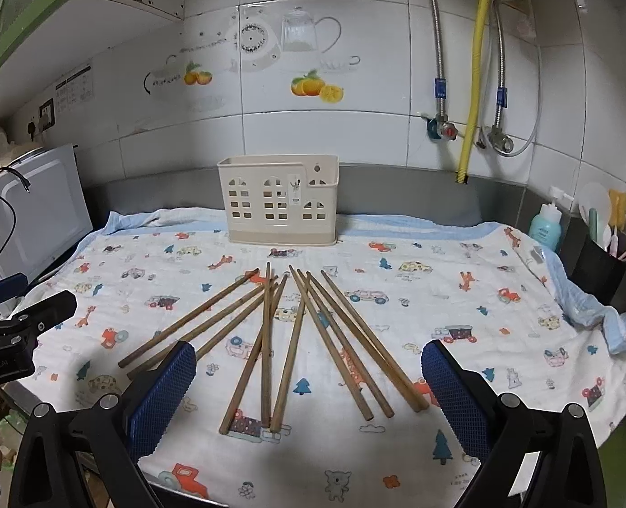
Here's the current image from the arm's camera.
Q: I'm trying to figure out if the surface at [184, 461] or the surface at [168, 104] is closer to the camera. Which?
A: surface at [184, 461]
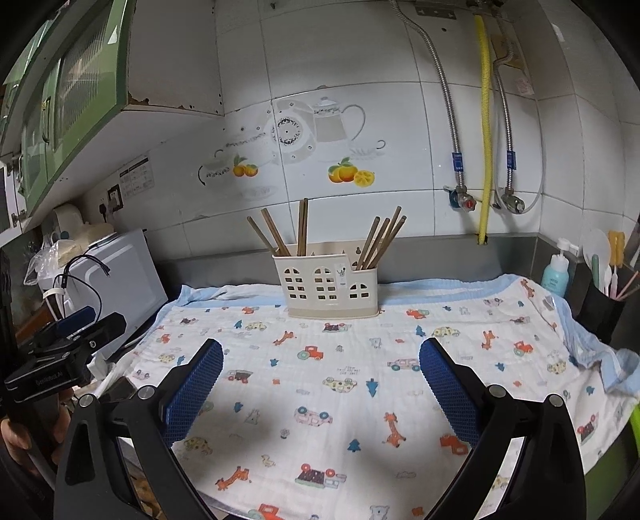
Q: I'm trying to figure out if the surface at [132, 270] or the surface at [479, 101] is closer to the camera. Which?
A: surface at [479, 101]
